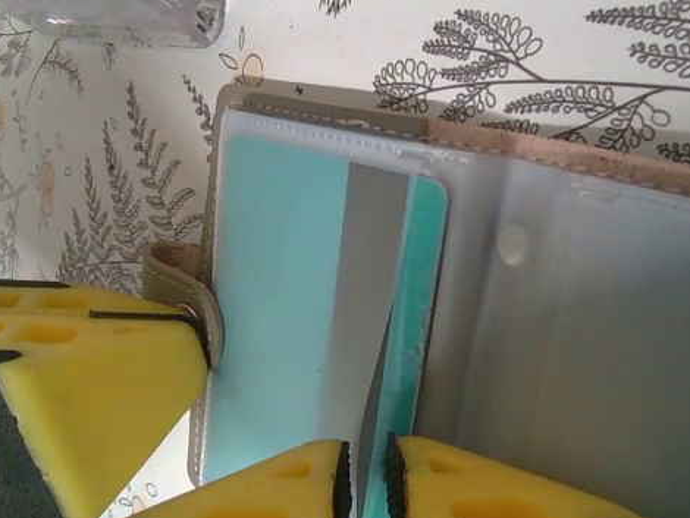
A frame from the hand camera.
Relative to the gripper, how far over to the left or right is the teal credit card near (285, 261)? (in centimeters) I'd say 1.5cm to the left.
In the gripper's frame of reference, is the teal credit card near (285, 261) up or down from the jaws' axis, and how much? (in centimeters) It's 2.4cm up in the gripper's frame.
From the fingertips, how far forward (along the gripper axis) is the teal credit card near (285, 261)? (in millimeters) Approx. 26mm.
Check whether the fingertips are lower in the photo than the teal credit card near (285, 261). Yes.
